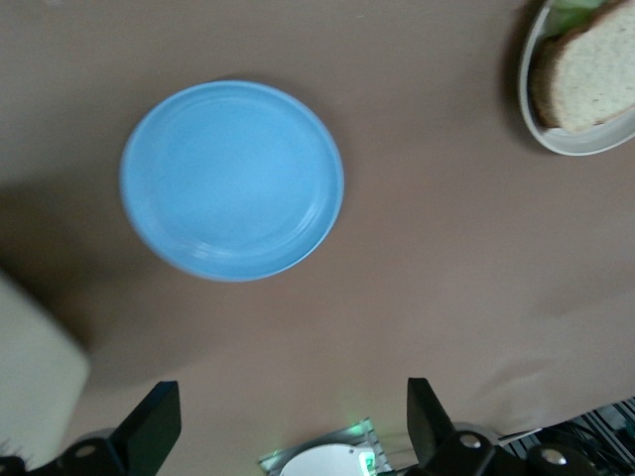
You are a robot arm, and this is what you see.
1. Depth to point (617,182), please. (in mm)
Roughly 475 millimetres.
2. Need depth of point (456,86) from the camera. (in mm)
Roughly 374 millimetres.
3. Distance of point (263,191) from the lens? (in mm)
Roughly 379 millimetres.
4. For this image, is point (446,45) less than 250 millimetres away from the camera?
Nope.
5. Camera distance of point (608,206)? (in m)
Roughly 0.492 metres.
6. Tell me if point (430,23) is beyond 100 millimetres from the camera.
Yep.
